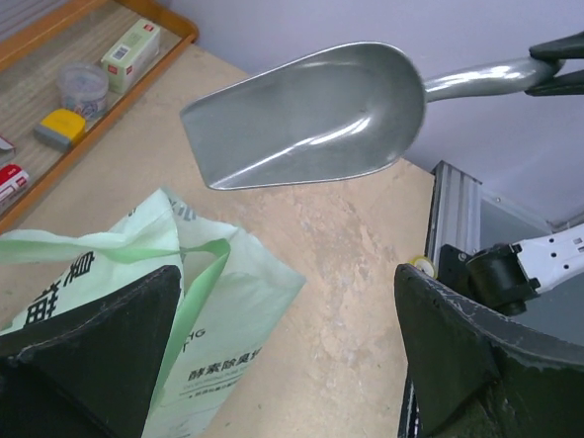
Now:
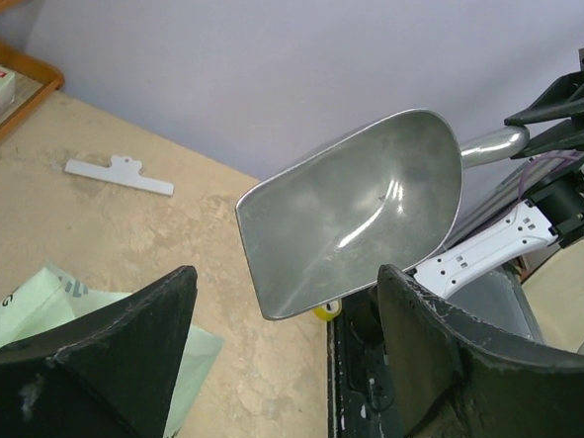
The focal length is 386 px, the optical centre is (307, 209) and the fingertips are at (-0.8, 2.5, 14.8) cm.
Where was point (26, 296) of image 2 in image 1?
[145, 210]
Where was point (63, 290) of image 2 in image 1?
[174, 211]
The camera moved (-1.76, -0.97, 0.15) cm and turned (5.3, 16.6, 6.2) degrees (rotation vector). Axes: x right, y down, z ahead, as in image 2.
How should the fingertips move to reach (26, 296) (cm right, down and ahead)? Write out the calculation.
Same point in image 1: (145, 210)
Lens distortion: small, but the point shifts too little to triangulate reliably
Depth by eye ≈ 21.0 cm
Right of the camera ≈ -15.5 cm
Down from the camera ≈ 4.8 cm
Offset = (right, down, depth) - fingertips = (-15.5, 4.8, 21.0) - (-0.8, 2.5, 14.8) = (-14.7, 2.3, 6.2) cm
Between the fingers? no
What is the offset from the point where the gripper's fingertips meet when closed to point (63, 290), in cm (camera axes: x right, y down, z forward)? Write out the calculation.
Same point in image 1: (174, 211)
Lens distortion: small, but the point shifts too little to triangulate reliably
Depth by eye ≈ 21.1 cm
Right of the camera ≈ -13.5 cm
Down from the camera ≈ 4.5 cm
Offset = (right, down, depth) - fingertips = (-13.5, 4.5, 21.1) - (-0.8, 2.5, 14.8) = (-12.7, 2.0, 6.3) cm
Between the fingers? no
